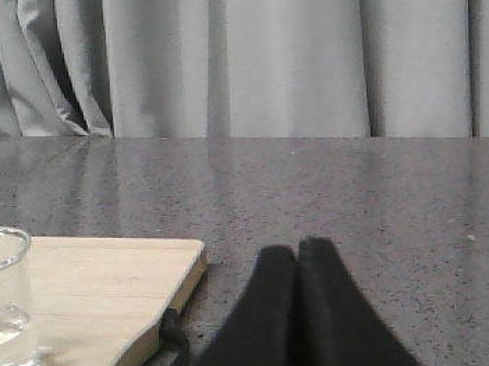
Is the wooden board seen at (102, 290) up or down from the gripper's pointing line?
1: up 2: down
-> 2
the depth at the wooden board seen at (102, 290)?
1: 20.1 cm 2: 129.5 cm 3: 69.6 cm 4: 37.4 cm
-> 4
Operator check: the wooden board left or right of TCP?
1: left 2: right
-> 1
